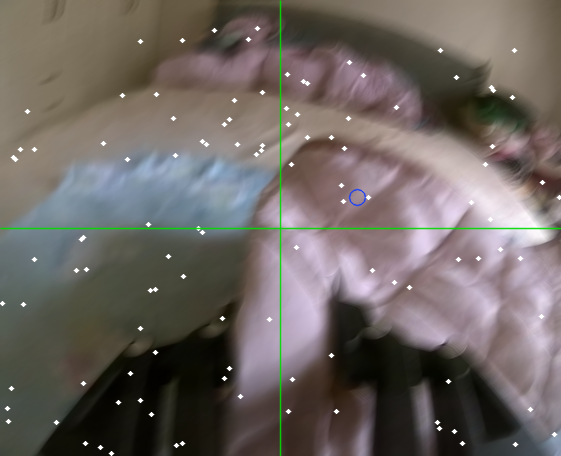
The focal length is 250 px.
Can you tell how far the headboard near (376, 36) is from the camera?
129.5 cm
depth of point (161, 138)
53.7 cm
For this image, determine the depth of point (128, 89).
175.0 cm
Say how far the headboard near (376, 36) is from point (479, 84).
87.6 cm
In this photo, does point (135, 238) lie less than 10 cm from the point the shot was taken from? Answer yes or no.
no
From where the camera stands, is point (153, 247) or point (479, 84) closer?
point (153, 247)
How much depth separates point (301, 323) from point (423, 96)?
131.7 cm
